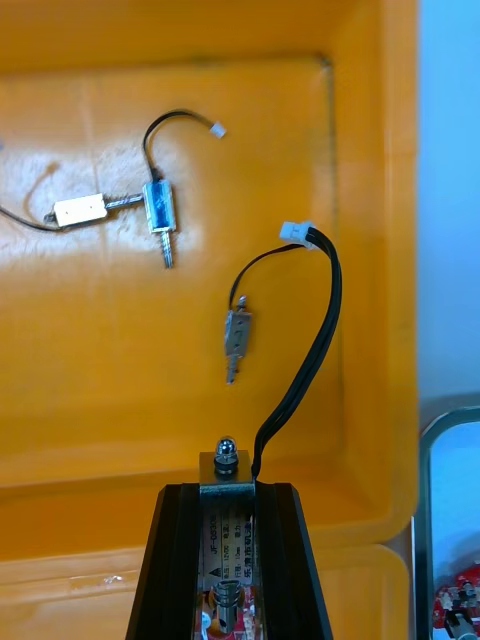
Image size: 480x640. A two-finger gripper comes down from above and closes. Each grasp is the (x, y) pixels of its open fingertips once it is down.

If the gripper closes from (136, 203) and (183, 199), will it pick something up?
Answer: Yes

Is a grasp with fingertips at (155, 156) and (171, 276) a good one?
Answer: Yes

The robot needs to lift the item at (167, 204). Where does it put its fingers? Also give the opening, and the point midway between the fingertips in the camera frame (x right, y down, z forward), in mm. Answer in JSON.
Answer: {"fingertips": [[132, 221], [192, 215]], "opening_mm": 37, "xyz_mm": [-43, -58, 247]}

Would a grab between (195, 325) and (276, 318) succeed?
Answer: Yes

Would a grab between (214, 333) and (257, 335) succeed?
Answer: Yes

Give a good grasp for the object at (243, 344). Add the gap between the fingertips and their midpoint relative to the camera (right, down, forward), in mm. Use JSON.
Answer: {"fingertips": [[207, 339], [263, 342]], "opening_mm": 37, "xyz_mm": [3, 20, 262]}

